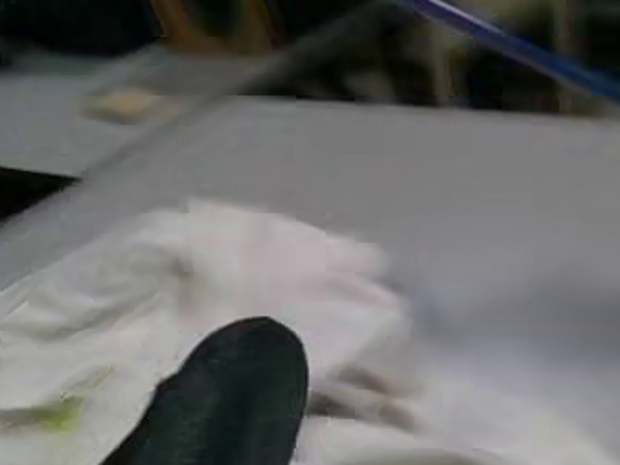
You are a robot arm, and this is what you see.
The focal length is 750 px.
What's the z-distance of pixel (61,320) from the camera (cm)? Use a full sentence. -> Looking through the camera, pixel (61,320) is about 50.7 centimetres away.
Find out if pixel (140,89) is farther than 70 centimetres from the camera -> Yes.
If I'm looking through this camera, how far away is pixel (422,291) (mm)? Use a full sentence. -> The depth of pixel (422,291) is 464 millimetres.
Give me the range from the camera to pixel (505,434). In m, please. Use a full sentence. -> The camera sees pixel (505,434) at a depth of 0.318 metres.
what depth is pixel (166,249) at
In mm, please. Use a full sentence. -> Looking through the camera, pixel (166,249) is about 530 millimetres away.
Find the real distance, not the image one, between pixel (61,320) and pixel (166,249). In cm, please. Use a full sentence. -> The segment joining pixel (61,320) and pixel (166,249) has a length of 8.1 centimetres.
